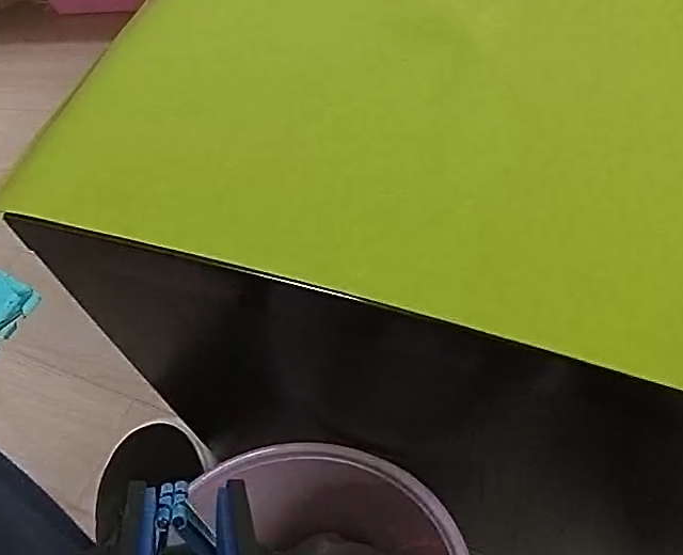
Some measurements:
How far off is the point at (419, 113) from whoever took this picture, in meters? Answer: Approx. 0.286 meters
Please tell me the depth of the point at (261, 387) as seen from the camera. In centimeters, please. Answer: Approx. 36.7 centimeters
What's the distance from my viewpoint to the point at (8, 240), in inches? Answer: Approx. 32.9 inches
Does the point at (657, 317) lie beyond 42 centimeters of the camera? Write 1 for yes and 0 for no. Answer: 0
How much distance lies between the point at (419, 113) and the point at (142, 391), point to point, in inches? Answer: Approx. 19.8 inches
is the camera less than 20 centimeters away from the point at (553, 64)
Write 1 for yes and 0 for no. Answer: 0
